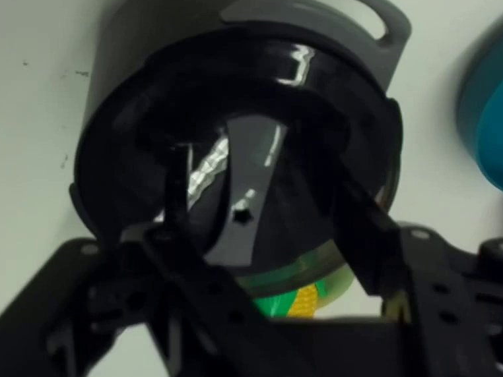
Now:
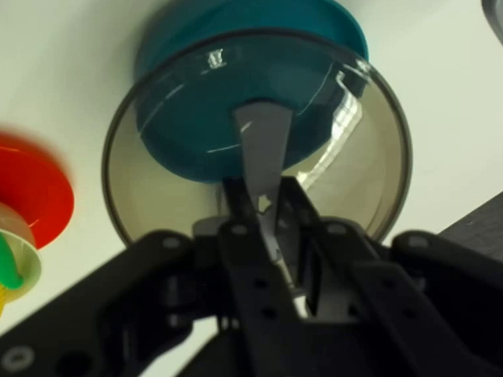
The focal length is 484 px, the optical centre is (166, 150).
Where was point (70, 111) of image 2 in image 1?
hidden
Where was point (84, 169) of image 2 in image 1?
hidden
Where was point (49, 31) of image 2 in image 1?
hidden
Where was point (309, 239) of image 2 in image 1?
on the gripper
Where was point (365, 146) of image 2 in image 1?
out of view
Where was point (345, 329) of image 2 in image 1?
on the gripper
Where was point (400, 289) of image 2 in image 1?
on the gripper
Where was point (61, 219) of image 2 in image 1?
hidden
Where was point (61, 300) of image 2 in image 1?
on the gripper
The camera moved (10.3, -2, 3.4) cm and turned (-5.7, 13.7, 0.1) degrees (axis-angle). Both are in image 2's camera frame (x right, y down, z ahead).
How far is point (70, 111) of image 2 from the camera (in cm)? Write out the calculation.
In image 1: hidden, so can't triangulate
Depth ≈ 24.7 cm
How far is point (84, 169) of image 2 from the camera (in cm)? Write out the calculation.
In image 1: hidden, so can't triangulate
Depth ≈ 27.3 cm
